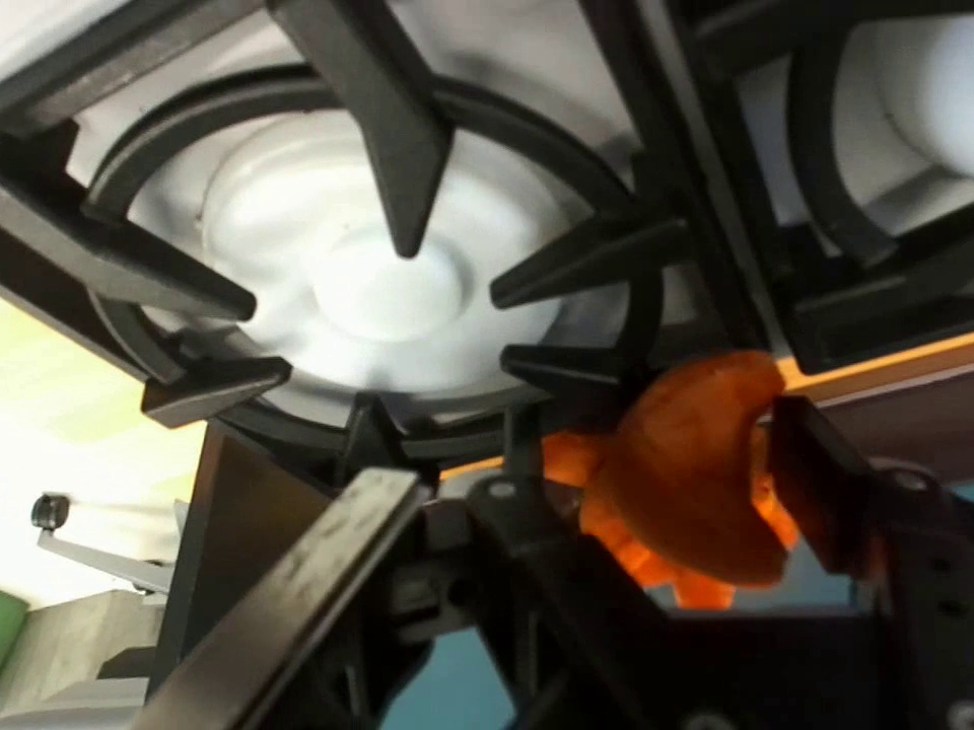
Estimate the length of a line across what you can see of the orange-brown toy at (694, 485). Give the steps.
Actual size ≈ 4.5 cm
Edge pixels: (644, 392), (749, 586)
Size in pixels = √((749 - 644)² + (586 - 392)²) = 221 px
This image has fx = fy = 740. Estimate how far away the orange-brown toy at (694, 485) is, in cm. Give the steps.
Depth = focal length · actual size / size in pixels = 740 · 4.5 / 221 = 15.1 cm
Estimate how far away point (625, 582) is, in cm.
9.3
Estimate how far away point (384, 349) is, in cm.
16.9
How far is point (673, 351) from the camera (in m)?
0.178
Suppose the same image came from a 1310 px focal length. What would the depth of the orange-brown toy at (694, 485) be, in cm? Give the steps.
Depth = focal length · actual size / size in pixels = 1310 · 4.5 / 221 = 26.7 cm
